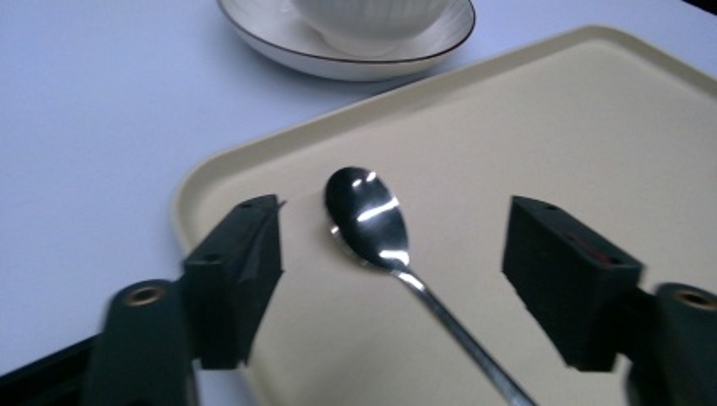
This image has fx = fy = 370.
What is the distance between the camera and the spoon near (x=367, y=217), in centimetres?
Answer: 16.5
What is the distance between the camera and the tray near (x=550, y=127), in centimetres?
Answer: 24.0
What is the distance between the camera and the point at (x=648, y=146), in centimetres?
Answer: 24.1
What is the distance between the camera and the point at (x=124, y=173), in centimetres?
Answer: 18.3
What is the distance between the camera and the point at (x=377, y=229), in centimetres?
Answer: 16.4
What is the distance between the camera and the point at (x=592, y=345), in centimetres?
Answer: 7.1
